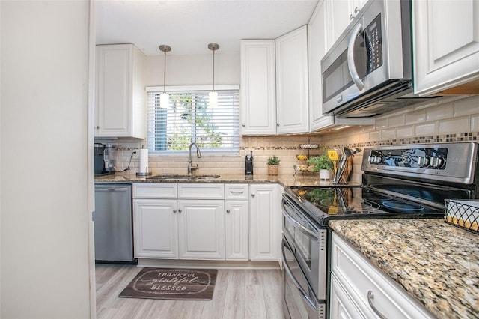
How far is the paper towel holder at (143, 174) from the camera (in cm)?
265.2
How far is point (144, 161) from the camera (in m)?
2.668
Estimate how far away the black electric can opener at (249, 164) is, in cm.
269.9
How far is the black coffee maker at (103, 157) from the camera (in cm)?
267.4
